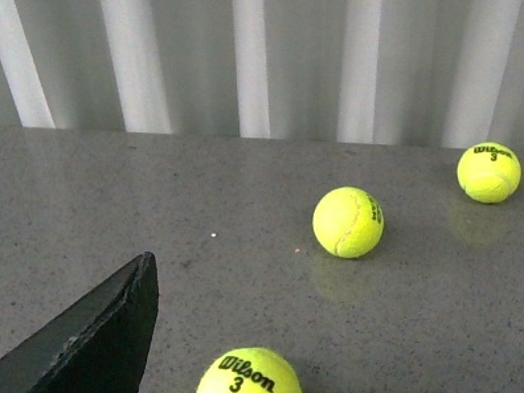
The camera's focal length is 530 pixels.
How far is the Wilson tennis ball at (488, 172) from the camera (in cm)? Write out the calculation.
Physical size ≈ 6.7 cm
Opposite edges: (461, 158), (516, 186)
Apparent size = sqrt((516 - 461)^2 + (186 - 158)^2) = 62 px
Distance from the camera = focal length * physical size / apparent size = 530 * 6.7 / 62 = 57.3 cm
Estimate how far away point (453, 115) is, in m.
0.701
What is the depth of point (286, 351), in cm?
41.4
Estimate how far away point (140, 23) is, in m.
0.627
